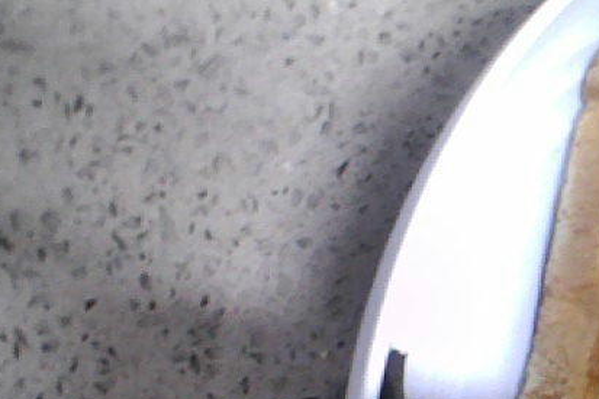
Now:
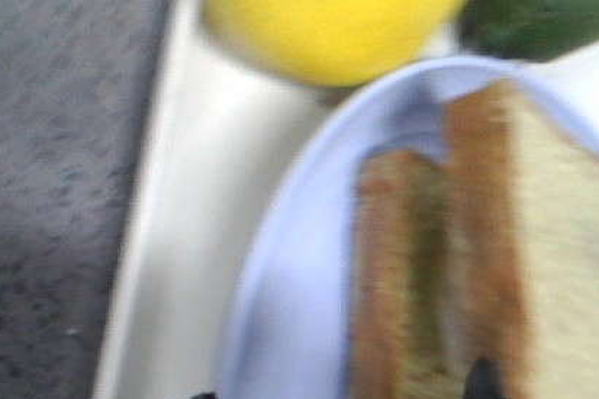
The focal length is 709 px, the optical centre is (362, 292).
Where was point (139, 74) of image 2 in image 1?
out of view
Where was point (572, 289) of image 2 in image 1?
out of view
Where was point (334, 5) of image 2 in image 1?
out of view
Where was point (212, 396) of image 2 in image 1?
on the gripper
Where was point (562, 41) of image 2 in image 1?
out of view
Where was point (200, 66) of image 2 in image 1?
out of view
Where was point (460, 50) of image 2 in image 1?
out of view
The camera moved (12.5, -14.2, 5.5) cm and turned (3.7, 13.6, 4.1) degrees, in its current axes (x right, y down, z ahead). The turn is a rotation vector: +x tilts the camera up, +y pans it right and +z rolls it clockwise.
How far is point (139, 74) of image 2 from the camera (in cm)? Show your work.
Same point in image 1: out of view, so can't triangulate
Depth ≈ 18.1 cm
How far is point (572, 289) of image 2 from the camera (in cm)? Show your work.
Same point in image 1: out of view, so can't triangulate
Depth ≈ 18.0 cm
